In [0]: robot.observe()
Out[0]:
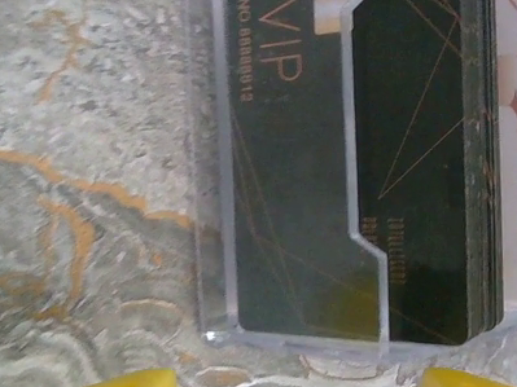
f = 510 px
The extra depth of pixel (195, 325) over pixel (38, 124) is 2.0 centimetres.
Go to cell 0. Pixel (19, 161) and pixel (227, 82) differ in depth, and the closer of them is pixel (19, 161).
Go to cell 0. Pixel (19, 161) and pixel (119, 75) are 2.9 centimetres apart.
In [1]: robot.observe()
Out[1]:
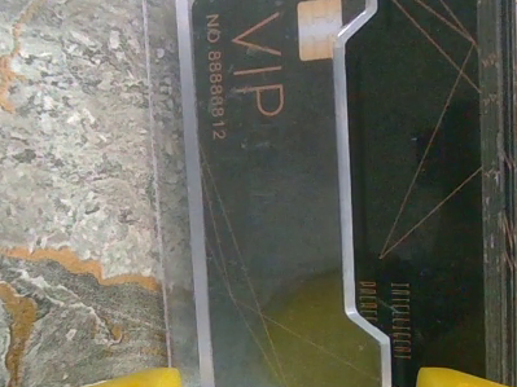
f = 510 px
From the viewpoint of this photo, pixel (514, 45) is 9.2 centimetres away.
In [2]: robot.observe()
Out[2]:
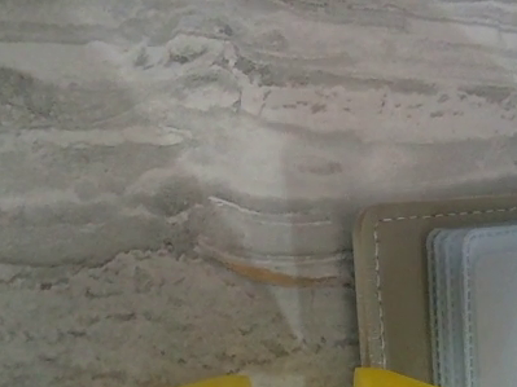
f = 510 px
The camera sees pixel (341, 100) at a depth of 10.3 centimetres.
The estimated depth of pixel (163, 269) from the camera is 9.1 centimetres.
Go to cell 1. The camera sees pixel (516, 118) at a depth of 9.2 centimetres.
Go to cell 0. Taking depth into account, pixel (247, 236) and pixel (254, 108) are 3.2 centimetres apart.
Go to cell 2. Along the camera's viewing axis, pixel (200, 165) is 9.4 centimetres out.
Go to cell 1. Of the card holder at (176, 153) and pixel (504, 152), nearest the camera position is pixel (504, 152).
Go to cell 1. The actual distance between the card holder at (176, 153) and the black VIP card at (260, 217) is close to 2.4 centimetres.
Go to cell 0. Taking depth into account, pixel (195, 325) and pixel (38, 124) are 6.0 centimetres apart.
